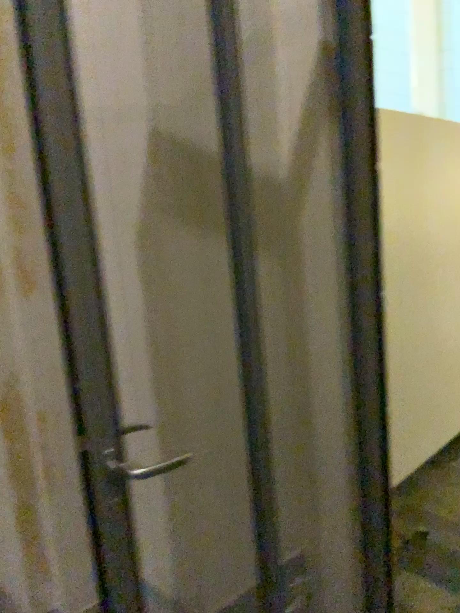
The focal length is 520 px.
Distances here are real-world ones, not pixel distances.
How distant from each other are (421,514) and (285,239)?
1703 millimetres

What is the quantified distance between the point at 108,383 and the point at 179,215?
0.52 m

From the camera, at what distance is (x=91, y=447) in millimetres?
1048

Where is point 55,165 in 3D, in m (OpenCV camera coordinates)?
(-0.32, -0.26, 0.95)

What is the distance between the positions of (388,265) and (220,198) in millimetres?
1331

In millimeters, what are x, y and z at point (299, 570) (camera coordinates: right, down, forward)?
(238, 921, 1791)

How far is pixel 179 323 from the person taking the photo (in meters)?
1.39

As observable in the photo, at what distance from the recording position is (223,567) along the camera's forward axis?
156 centimetres

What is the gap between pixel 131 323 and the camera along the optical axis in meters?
1.48

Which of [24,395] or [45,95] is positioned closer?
[45,95]

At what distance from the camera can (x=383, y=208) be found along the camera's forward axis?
247 centimetres

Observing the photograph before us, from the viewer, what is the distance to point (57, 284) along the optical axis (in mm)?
1034

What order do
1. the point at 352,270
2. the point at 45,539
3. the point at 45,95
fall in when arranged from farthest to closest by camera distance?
the point at 45,539 → the point at 352,270 → the point at 45,95

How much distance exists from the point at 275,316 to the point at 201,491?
0.57 m

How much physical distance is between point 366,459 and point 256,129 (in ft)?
3.35

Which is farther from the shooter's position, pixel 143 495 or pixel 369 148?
pixel 143 495

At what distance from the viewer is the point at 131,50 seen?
127 centimetres

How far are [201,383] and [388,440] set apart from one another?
154cm

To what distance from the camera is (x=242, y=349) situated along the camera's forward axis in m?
1.22

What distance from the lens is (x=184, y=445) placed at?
143 centimetres

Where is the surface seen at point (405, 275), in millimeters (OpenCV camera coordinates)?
(859, -145, 2547)

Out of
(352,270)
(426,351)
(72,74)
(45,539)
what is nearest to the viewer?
(72,74)

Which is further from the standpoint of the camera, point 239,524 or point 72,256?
point 239,524
